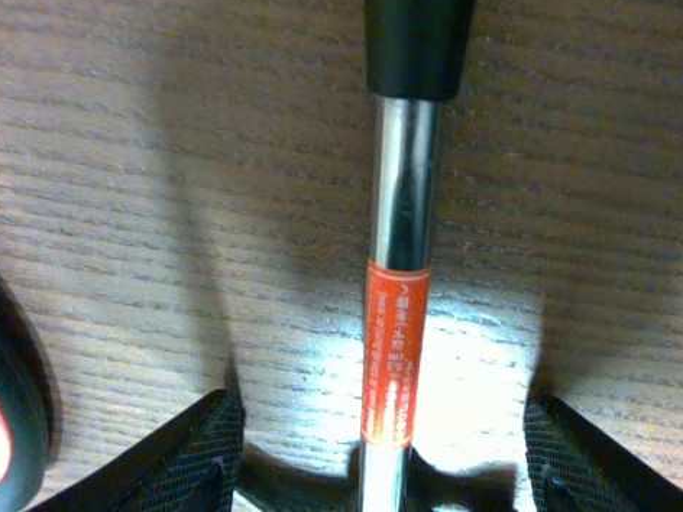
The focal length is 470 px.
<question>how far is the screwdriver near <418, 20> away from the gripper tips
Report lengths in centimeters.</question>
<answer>~7.3 centimeters</answer>
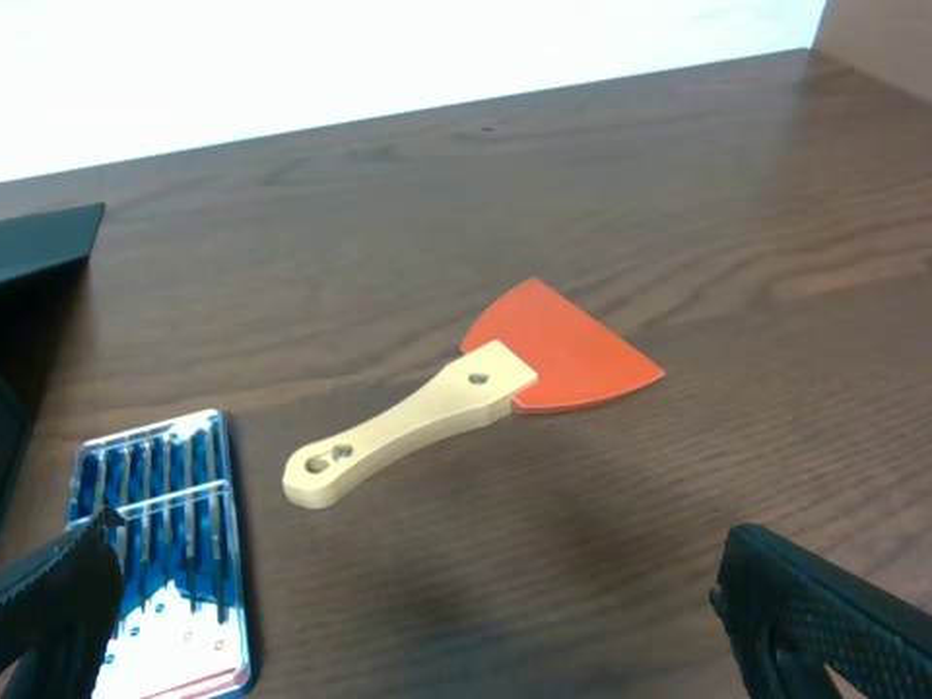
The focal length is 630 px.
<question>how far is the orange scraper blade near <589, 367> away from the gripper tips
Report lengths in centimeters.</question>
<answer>~23.6 centimeters</answer>
